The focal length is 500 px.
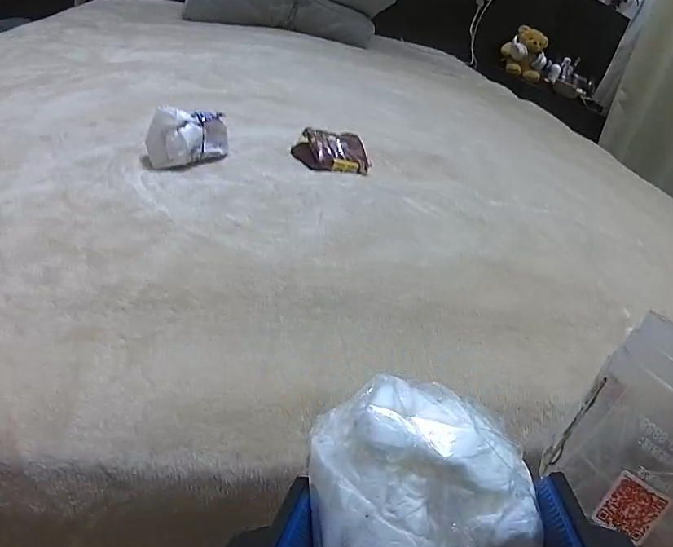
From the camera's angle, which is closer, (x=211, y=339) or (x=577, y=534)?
(x=577, y=534)

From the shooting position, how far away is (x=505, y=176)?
55.2cm

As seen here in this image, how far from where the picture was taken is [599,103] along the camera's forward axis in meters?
2.084

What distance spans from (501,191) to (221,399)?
380mm

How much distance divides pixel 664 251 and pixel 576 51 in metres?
2.095

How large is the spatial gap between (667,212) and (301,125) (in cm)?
61.2

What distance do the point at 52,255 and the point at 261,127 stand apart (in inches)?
11.27

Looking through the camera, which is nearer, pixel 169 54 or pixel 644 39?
pixel 169 54

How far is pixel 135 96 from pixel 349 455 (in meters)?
0.512

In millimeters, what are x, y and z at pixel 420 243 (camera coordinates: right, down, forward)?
(56, -21, 337)

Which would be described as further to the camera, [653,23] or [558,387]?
[653,23]

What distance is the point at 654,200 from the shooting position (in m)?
0.750

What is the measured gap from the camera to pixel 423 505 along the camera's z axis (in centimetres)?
9.2

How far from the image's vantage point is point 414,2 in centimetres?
192.0

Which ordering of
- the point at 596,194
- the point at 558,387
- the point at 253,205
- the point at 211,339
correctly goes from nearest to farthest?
the point at 211,339, the point at 558,387, the point at 253,205, the point at 596,194

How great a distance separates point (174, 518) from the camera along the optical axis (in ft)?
0.672

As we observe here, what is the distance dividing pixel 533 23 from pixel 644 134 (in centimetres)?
74.6

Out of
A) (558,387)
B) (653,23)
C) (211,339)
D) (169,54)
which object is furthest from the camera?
(653,23)

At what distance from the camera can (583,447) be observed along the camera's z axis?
0.467 ft

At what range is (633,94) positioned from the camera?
1836mm

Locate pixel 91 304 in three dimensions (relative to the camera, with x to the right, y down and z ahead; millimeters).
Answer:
(-123, 10, 231)

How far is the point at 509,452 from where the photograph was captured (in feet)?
0.331

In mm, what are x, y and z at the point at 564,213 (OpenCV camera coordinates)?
(238, -70, 497)
